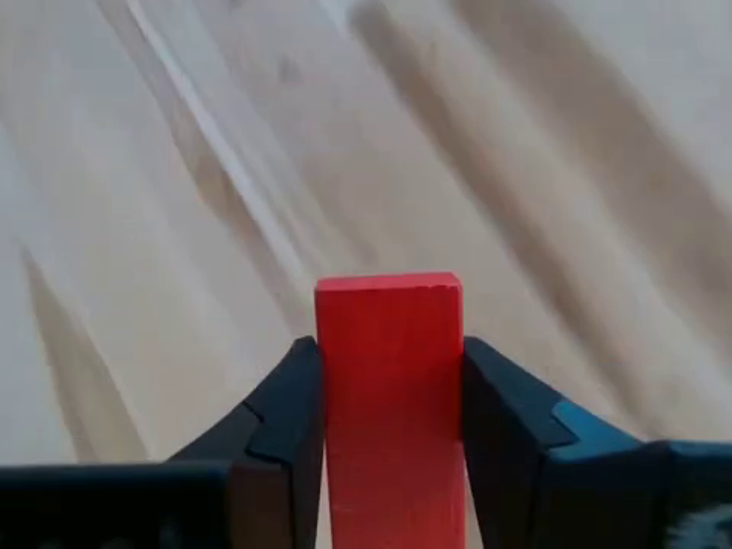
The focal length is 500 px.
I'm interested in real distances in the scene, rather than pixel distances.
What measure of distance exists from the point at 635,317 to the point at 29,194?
281 mm

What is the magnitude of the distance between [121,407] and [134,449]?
0.062 feet

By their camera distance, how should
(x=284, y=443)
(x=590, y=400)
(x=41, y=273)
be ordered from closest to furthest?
(x=284, y=443) → (x=590, y=400) → (x=41, y=273)

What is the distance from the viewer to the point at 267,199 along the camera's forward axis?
22.4cm

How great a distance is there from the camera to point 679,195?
0.214m

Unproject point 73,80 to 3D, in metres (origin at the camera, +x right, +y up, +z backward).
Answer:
(-0.147, 0.098, -0.239)

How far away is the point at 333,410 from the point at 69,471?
68 mm

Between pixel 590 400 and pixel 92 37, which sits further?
pixel 92 37

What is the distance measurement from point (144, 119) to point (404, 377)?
202 mm

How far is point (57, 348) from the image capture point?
21.8 centimetres

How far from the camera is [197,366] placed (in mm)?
214

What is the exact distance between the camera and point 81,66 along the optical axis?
24.0 centimetres

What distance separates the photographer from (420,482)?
102mm

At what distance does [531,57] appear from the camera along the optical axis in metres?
0.227

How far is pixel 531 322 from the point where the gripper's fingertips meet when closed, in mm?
118

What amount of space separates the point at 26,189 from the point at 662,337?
0.295 metres

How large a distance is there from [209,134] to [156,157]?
2.8cm

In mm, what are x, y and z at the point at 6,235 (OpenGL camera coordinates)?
(-174, 19, -228)

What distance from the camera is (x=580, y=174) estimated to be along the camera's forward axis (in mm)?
218

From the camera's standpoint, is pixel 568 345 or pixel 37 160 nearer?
pixel 568 345

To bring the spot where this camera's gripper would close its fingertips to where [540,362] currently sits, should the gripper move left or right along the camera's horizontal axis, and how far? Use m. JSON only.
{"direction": "right", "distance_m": 0.067}

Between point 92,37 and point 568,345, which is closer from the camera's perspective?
point 568,345

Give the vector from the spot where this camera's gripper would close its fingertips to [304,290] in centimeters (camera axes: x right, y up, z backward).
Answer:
(-3.2, 1.2, -10.7)

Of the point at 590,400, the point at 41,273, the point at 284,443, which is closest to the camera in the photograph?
the point at 284,443

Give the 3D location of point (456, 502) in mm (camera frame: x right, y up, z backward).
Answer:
(19, -47, -103)

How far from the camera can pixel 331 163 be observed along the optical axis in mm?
225

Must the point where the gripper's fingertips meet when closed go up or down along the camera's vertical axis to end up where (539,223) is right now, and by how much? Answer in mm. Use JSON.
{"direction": "up", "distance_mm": 41}
